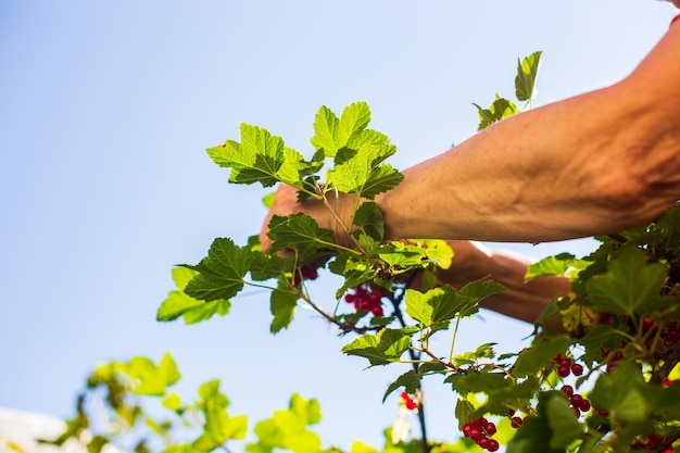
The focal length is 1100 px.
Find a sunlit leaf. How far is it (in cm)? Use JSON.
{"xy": [527, 76], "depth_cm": 102.8}
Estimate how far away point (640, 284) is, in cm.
75.9
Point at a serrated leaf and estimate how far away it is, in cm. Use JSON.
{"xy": [448, 301], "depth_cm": 85.3}
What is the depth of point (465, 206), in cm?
85.6
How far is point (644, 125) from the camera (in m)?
0.759
